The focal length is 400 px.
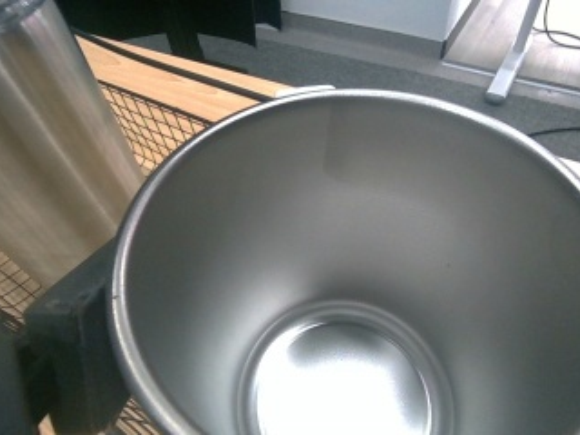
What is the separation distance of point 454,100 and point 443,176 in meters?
1.498

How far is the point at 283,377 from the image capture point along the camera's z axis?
11.1 cm

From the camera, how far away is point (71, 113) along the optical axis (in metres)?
0.185

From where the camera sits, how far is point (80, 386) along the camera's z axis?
6.7 centimetres

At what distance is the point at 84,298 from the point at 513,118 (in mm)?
1574

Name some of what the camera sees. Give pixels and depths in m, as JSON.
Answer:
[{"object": "open steel cup", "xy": [376, 272], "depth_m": 0.113}]

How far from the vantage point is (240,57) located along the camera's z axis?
1750 mm

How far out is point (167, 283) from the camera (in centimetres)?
8.1

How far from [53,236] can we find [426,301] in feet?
0.650

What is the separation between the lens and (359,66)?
63.46 inches

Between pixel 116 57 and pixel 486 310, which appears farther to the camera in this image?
pixel 116 57

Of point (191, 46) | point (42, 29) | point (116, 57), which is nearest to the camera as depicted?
point (42, 29)

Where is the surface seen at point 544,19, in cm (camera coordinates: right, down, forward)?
(117.2, -91.5, 172.9)

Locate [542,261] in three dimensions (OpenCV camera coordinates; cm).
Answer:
(5.2, 0.9, 7.8)

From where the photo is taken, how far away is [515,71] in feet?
4.703

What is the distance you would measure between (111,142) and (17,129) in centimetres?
4.4

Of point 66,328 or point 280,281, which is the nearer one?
point 66,328

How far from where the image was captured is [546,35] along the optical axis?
168.0 centimetres
